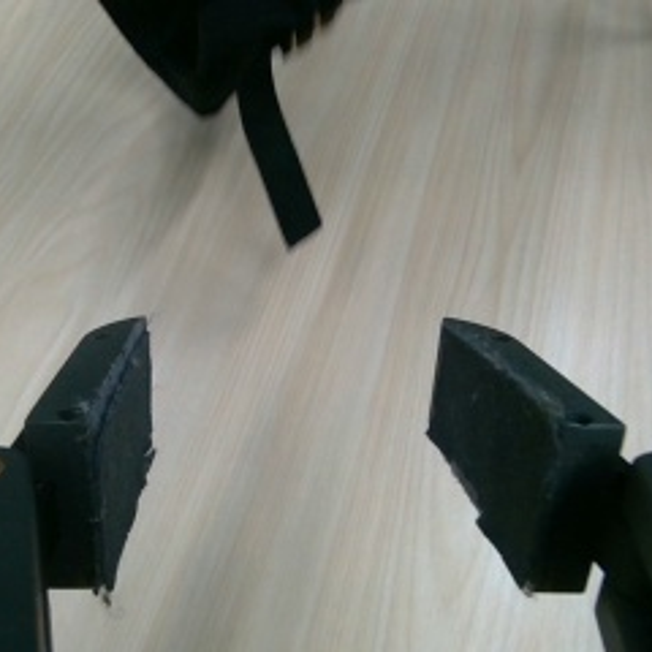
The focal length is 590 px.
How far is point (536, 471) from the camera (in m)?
0.074
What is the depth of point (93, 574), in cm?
7.6
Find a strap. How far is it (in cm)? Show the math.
Location: (278, 169)
Opposite edges: (248, 70), (302, 238)
Span in the image = sqrt((302 - 248)^2 + (238 - 70)^2) = 176 px
Actual span: about 5.8 cm
Distance from the camera = focal length * actual span / span in the image = 590 * 5.8 / 176 = 19.4 cm
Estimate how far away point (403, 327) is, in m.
0.234
